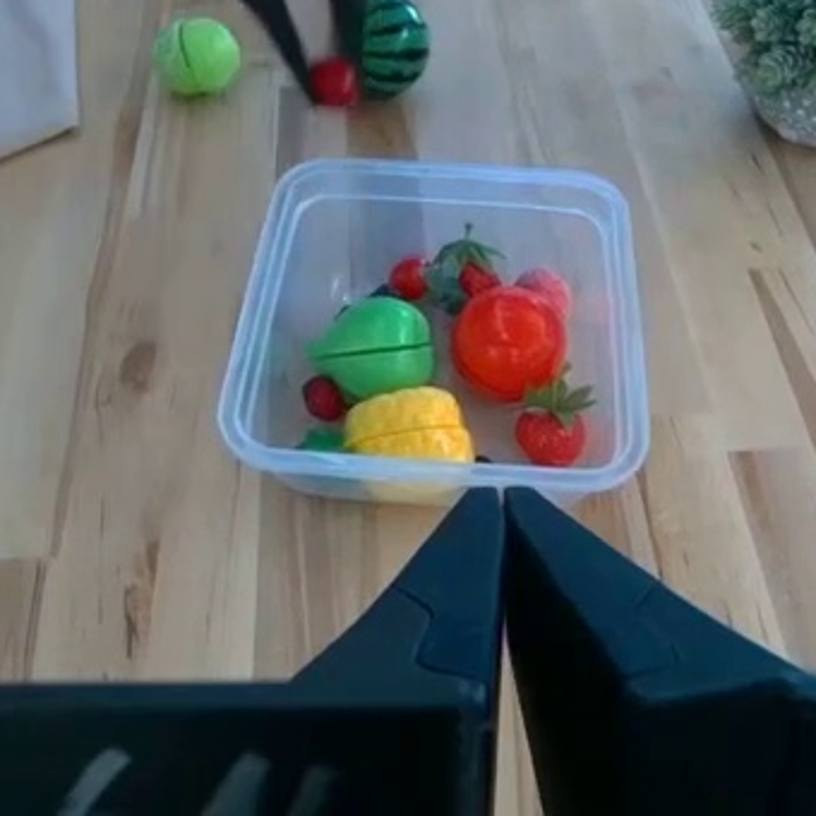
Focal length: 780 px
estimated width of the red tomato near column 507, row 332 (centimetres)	5.3
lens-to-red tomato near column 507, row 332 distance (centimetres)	36.1
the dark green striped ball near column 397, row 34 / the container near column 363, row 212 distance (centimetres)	14.7
